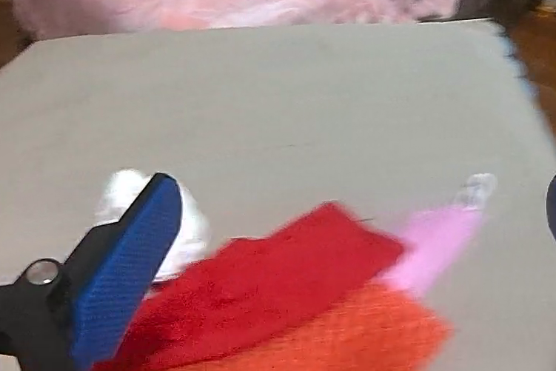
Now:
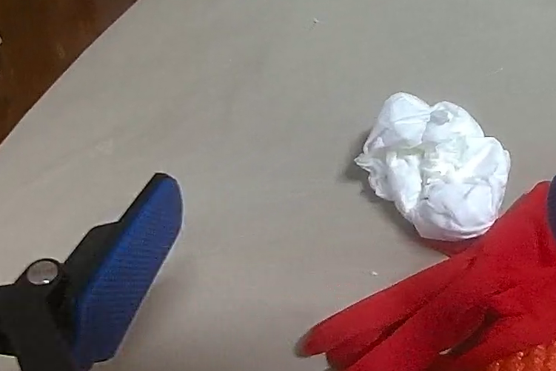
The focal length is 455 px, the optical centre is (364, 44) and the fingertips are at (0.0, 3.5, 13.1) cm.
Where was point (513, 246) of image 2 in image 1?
[187, 291]
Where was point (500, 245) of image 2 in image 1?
[176, 291]
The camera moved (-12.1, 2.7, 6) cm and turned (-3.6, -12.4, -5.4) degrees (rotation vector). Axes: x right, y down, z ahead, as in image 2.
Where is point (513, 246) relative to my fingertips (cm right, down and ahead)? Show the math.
Match in image 1: (187, 291)
Lens distortion: too large to triangulate
Estimated depth ≈ 16.8 cm
Right of the camera ≈ 6.2 cm
Down from the camera ≈ 8.3 cm
Offset = (right, down, depth) - fingertips = (6.2, 8.3, 16.8) - (0.0, 3.5, 13.1) = (6.2, 4.8, 3.7) cm
Is that point where the fingertips would close? no
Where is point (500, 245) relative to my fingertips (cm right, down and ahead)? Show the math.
Match in image 1: (176, 291)
Lens distortion: too large to triangulate
Estimated depth ≈ 16.9 cm
Right of the camera ≈ 5.7 cm
Down from the camera ≈ 8.3 cm
Offset = (right, down, depth) - fingertips = (5.7, 8.3, 16.9) - (0.0, 3.5, 13.1) = (5.7, 4.8, 3.8) cm
Is that point where the fingertips would close? no
